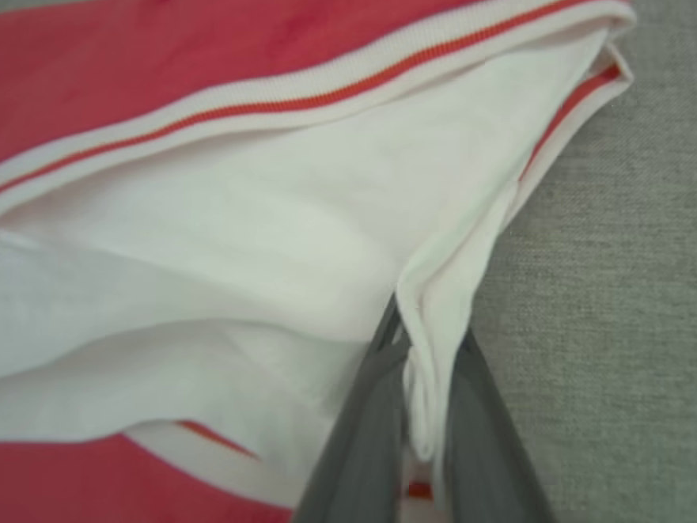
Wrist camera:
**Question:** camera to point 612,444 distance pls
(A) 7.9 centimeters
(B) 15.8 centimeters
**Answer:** A

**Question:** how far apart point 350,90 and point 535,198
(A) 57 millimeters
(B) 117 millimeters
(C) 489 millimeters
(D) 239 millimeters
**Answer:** A

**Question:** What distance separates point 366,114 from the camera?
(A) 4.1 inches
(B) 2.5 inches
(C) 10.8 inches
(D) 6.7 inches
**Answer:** A

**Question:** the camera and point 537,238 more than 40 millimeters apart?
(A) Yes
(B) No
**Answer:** A

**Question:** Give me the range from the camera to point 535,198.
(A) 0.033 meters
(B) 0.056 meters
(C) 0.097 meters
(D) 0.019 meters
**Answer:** C

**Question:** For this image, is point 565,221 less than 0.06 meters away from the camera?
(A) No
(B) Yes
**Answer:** A

